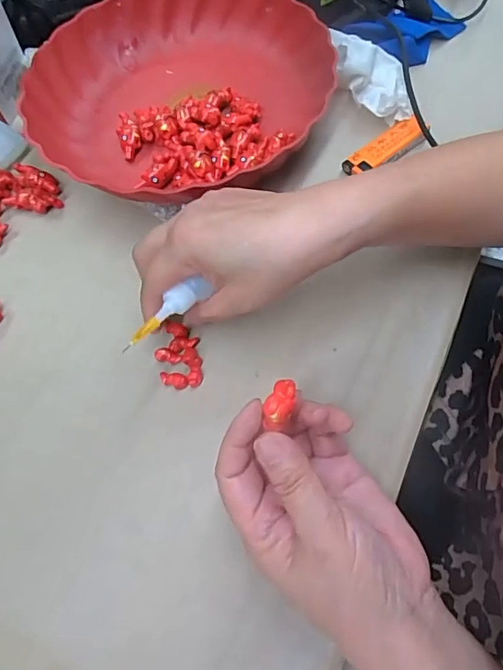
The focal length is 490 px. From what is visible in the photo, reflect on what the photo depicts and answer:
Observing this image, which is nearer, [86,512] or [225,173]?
[86,512]

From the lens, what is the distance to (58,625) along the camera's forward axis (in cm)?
29.0

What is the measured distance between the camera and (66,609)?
0.29 metres

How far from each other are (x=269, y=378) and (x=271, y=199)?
0.377 ft

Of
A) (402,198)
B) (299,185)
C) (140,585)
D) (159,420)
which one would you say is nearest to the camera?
(402,198)

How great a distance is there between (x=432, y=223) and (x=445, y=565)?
0.799ft

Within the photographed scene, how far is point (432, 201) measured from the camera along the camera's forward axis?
0.871 feet

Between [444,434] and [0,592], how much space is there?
0.30 metres

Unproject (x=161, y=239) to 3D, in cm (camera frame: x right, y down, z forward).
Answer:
(-5.1, -5.7, 28.2)

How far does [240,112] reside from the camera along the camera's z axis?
387mm

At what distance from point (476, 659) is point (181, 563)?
0.15 m

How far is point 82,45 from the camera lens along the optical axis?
0.43m

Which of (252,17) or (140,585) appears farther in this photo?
(252,17)

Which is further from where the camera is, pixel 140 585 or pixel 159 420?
pixel 159 420

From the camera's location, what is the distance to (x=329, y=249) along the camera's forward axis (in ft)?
0.85

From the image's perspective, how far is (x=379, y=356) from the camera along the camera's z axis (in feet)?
1.04

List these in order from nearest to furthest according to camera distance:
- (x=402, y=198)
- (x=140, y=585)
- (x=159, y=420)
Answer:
1. (x=402, y=198)
2. (x=140, y=585)
3. (x=159, y=420)

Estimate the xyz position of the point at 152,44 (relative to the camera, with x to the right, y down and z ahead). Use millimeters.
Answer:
(-97, -281, 442)

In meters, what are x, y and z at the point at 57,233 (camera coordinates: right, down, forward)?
(-0.149, -0.082, 0.392)

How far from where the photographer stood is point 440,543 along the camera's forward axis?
368mm

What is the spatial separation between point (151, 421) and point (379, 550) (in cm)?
15.2

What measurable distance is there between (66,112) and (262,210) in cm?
25.5

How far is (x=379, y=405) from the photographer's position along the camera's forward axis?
0.31 m
